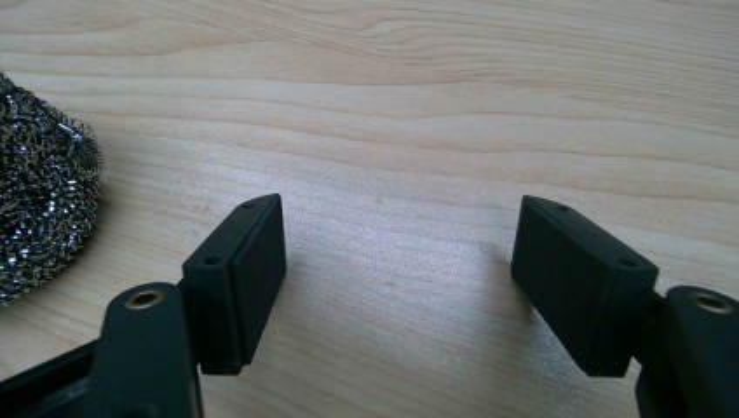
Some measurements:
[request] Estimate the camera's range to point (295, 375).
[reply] The picture puts point (295, 375) at a depth of 9.3 cm.
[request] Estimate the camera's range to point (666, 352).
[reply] The picture puts point (666, 352) at a depth of 6.0 cm.
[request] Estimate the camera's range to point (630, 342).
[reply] The picture puts point (630, 342) at a depth of 6.7 cm.
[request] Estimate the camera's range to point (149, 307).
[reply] The picture puts point (149, 307) at a depth of 6.0 cm.
